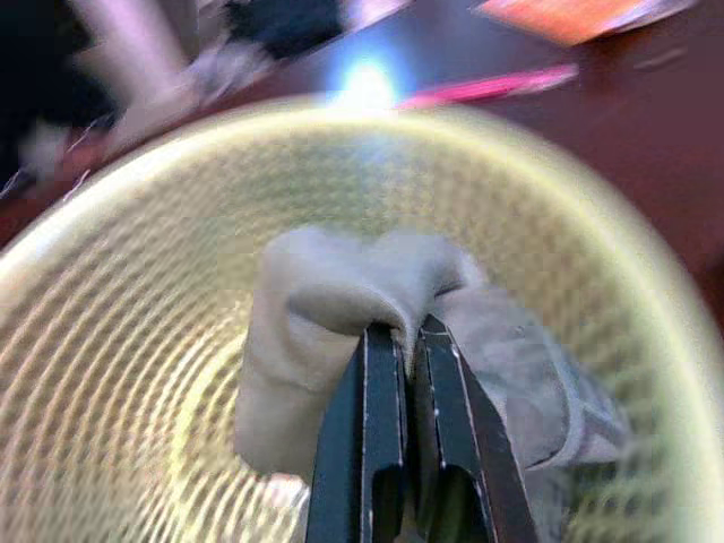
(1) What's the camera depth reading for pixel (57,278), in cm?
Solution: 22.6
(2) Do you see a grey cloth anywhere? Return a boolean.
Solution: true
